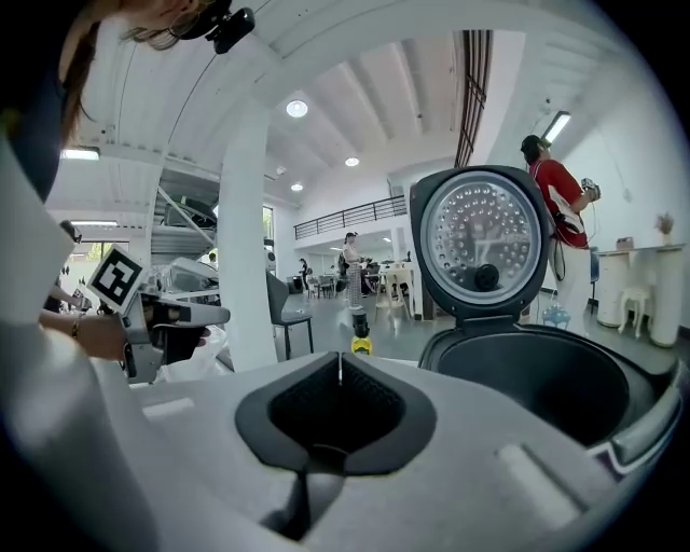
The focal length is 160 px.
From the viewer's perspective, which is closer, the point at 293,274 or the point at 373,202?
the point at 373,202

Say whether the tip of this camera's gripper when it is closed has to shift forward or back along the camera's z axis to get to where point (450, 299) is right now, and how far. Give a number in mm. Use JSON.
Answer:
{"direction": "forward", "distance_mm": 147}

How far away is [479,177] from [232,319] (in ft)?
4.002

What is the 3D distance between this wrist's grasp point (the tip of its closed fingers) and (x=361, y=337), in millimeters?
296

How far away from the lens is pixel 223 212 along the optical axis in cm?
88.9

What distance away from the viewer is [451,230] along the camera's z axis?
0.824ft

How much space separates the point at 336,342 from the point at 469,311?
1.854m

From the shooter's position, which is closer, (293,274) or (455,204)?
(455,204)

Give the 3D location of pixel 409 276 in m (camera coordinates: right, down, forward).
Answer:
(1.014, 0.069, 2.342)

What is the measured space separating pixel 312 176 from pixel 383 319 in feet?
20.802

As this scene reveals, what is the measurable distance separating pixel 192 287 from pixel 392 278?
222.9 centimetres

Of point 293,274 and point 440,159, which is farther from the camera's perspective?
point 293,274

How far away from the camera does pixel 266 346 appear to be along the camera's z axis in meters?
1.002

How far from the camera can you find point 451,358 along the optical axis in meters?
0.189

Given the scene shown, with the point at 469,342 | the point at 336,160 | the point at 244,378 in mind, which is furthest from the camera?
the point at 336,160

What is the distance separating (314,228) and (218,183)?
6.079m

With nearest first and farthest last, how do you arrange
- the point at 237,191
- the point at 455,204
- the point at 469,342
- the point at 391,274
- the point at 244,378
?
the point at 244,378 → the point at 469,342 → the point at 455,204 → the point at 237,191 → the point at 391,274

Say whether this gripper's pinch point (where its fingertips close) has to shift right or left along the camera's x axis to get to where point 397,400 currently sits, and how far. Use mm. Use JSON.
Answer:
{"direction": "right", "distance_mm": 31}

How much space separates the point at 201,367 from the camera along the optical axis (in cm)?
81.7

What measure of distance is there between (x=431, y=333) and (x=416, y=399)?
207.3 centimetres

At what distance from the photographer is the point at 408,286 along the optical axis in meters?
2.365

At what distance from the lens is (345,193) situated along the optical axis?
6.154 metres

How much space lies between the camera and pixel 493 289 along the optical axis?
230 millimetres

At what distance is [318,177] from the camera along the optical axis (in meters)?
6.410

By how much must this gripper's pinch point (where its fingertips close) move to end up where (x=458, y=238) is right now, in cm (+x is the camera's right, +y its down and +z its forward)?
(21.3, -11.1, 14.2)

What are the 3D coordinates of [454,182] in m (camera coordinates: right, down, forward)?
(0.196, -0.155, 0.229)

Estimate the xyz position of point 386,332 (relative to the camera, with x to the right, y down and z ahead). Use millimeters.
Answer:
(577, 782, 1987)
